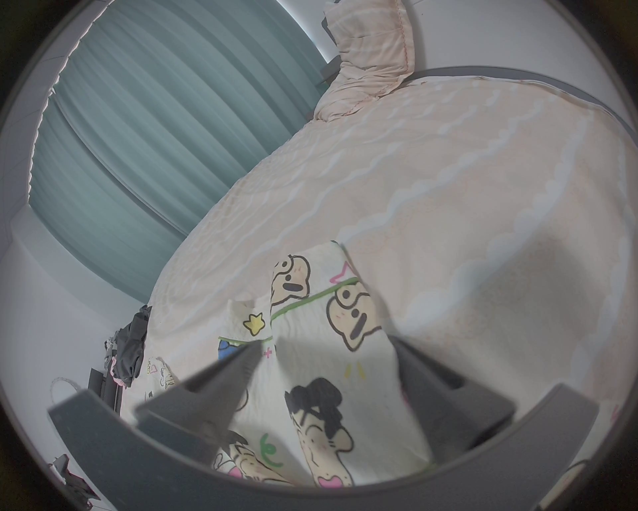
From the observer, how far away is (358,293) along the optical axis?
0.094 metres

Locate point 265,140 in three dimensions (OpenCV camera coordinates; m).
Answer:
(-0.372, -0.797, 1.028)

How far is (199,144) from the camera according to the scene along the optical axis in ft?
2.977

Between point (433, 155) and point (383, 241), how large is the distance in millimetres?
113

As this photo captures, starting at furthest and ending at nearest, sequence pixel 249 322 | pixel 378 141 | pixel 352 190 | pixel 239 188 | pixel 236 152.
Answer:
1. pixel 236 152
2. pixel 239 188
3. pixel 378 141
4. pixel 352 190
5. pixel 249 322

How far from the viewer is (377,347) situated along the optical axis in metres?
0.074

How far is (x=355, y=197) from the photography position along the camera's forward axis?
15.8cm

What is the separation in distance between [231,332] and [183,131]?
1413 millimetres

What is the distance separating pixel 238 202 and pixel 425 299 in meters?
0.540

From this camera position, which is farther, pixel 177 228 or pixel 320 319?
pixel 177 228

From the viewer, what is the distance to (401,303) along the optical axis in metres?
0.084

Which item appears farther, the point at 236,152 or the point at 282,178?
the point at 236,152

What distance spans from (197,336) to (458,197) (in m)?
0.302

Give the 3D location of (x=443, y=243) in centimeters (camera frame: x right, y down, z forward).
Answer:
(7.4, -0.7, 8.8)

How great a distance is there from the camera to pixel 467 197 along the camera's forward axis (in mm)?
93

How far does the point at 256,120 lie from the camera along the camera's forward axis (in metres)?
0.926

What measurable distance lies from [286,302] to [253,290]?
7.6 centimetres

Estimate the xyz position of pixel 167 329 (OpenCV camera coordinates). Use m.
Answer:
(-0.325, 0.158, 0.277)

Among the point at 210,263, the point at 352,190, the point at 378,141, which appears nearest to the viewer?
the point at 352,190

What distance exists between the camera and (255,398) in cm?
8.9

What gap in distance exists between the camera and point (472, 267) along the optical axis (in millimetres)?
72

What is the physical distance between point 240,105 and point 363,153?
118.9cm

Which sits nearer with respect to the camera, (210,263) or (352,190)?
(352,190)
